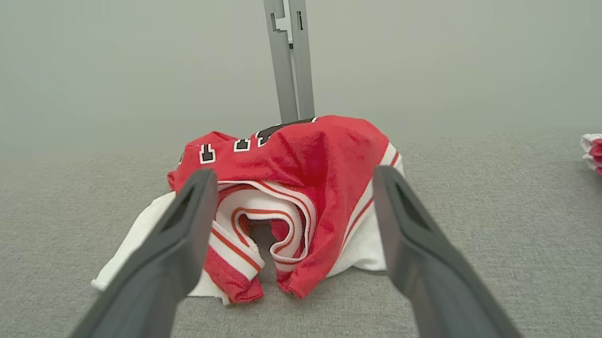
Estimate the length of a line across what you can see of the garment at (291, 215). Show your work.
Actual span ≈ 12.5 cm
Opposite edges: (279, 126), (303, 296)
Apparent span = sqrt((303 - 279)^2 + (296 - 126)^2) = 172 px
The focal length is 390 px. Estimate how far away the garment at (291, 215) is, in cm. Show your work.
Distance = focal length * actual span / apparent span = 390 * 12.5 / 172 = 28.3 cm
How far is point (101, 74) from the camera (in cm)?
91.2
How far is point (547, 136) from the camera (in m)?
0.46
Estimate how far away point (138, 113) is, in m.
0.94
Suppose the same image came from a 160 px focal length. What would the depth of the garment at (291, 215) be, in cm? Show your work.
Distance = focal length * actual span / apparent span = 160 * 12.5 / 172 = 11.6 cm
